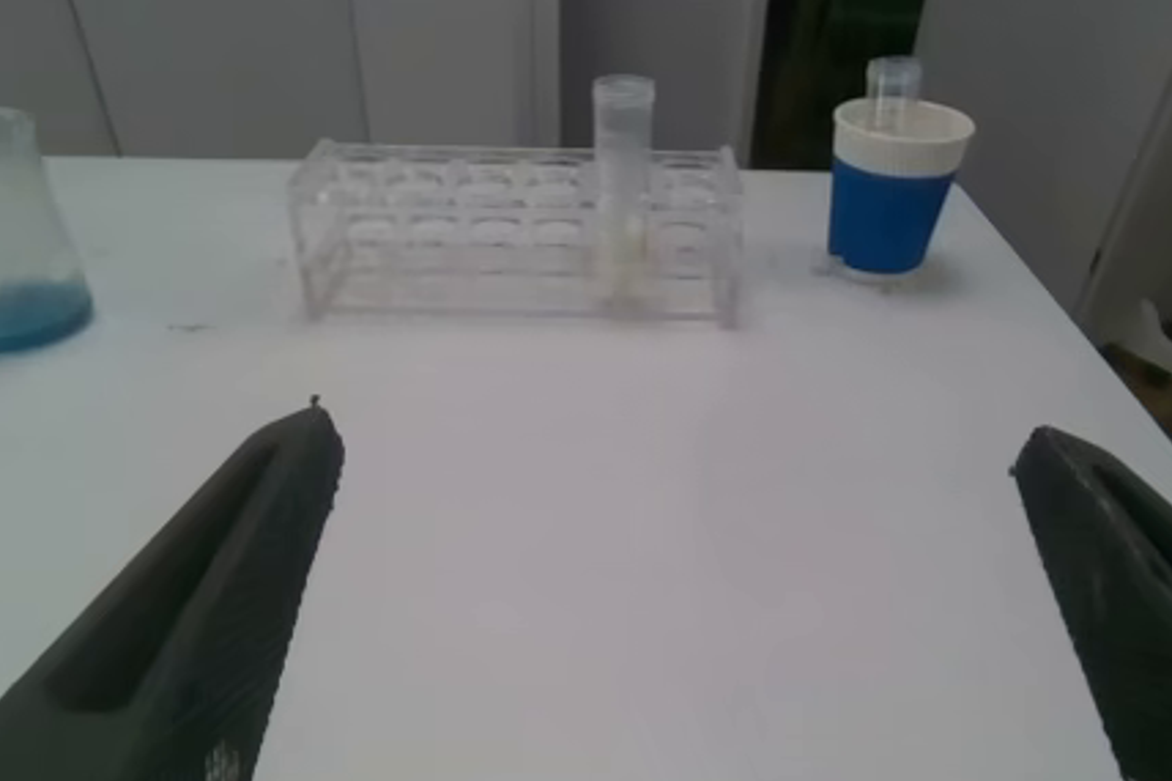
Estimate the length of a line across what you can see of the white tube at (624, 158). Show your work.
True size ≈ 11.5 cm
Edge pixels: (624, 75), (624, 300)
Size in the image = 300 − 75 = 225 px
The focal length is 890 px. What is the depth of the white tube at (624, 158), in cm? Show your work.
Depth = focal length × true size / size in the image = 890 × 11.5 / 225 = 45.5 cm
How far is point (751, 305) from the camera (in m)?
0.51
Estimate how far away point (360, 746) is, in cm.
28.5
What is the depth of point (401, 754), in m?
0.28
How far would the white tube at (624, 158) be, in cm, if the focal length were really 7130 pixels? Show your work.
Depth = focal length × true size / size in the image = 7130 × 11.5 / 225 = 364.4 cm
